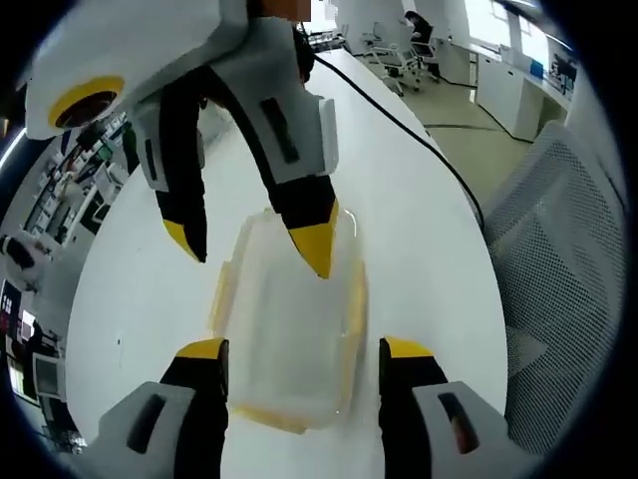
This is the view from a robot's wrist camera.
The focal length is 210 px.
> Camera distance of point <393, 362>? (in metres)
Its depth is about 0.078 m.
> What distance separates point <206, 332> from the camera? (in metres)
Estimated at 0.222 m.
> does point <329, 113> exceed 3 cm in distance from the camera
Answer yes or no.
yes
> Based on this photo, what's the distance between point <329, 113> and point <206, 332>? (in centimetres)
26.4 cm or so.
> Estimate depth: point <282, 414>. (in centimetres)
Depth: 15.5 cm.
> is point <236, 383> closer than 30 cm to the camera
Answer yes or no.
yes
